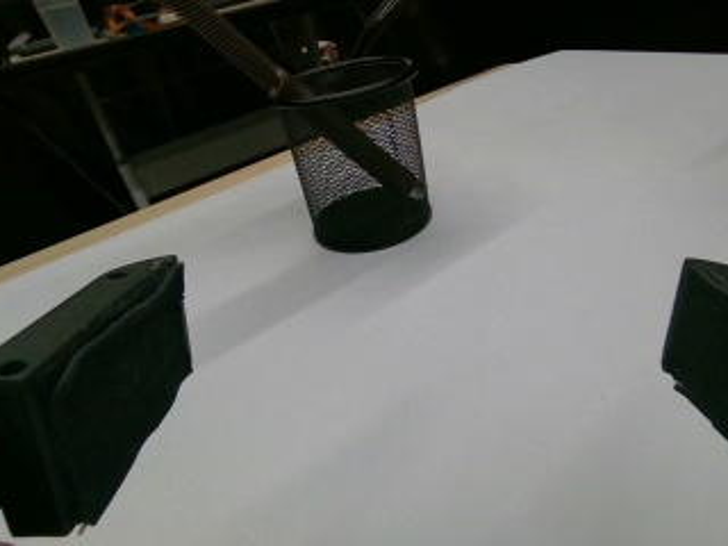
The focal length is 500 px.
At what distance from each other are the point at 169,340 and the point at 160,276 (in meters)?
0.01

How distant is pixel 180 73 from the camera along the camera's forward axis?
5.415 ft

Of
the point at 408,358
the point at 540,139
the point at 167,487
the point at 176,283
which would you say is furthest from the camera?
the point at 540,139

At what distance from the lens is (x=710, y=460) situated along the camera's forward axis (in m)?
0.16

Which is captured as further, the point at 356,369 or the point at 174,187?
the point at 174,187

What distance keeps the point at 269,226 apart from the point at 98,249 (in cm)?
14.3

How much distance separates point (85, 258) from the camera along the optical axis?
39.3 centimetres

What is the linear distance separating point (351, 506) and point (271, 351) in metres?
0.10

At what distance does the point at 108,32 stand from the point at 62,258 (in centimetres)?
91.1

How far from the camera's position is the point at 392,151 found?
0.948 feet

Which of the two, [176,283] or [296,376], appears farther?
[296,376]

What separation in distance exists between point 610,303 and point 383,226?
0.14m

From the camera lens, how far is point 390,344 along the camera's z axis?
0.24 m

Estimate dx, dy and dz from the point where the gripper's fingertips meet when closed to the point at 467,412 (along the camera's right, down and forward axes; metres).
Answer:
(0.025, 0.054, 0.085)

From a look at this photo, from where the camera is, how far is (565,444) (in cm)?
17.5

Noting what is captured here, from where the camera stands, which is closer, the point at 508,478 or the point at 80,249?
the point at 508,478

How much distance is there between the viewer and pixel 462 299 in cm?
25.8

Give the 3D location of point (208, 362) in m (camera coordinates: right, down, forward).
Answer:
(-0.079, 0.046, 0.255)

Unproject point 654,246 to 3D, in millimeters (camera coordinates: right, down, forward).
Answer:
(160, -14, 262)

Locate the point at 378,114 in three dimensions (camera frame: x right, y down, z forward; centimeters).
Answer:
(0.9, -8.9, 27.7)

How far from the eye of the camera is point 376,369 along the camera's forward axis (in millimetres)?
227

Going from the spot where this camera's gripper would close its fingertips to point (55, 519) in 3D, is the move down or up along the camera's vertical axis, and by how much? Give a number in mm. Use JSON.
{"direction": "down", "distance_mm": 29}

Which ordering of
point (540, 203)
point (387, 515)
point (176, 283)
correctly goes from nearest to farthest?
point (176, 283) < point (387, 515) < point (540, 203)

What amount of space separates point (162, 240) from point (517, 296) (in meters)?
0.28

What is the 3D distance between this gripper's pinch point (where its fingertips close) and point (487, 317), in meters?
0.14

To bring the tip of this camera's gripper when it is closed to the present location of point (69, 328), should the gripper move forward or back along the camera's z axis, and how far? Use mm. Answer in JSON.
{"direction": "back", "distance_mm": 42}

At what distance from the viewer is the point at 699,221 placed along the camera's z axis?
274 millimetres
